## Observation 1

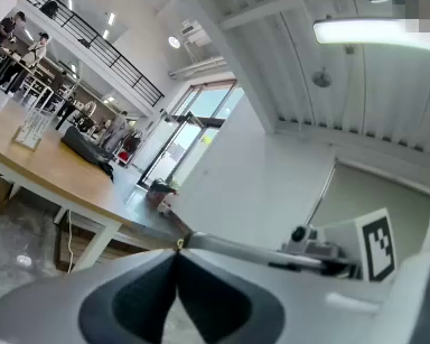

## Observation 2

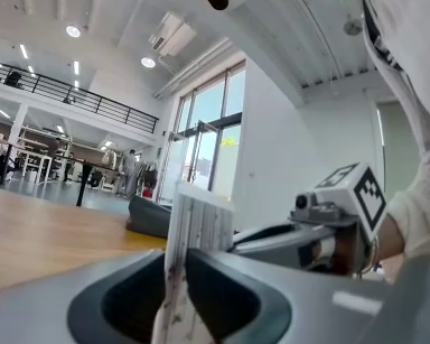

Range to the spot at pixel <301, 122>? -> The depth of the spot at pixel <301, 122> is 265 centimetres.
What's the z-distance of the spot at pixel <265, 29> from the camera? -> The spot at pixel <265, 29> appears at a camera distance of 165 centimetres.
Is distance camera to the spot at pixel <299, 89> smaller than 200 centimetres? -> No
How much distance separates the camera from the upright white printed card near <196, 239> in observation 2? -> From where the picture was taken, the upright white printed card near <196, 239> in observation 2 is about 12 centimetres away.
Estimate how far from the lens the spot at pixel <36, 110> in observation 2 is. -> The distance from the camera to the spot at pixel <36, 110> in observation 2 is 323 centimetres.
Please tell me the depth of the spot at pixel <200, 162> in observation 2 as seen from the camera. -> Relative to the camera, the spot at pixel <200, 162> in observation 2 sits at a depth of 421 centimetres.
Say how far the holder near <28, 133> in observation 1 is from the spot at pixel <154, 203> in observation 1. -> The real-world distance between the holder near <28, 133> in observation 1 and the spot at pixel <154, 203> in observation 1 is approximately 328 centimetres.
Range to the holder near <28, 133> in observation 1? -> The depth of the holder near <28, 133> in observation 1 is 38 centimetres.
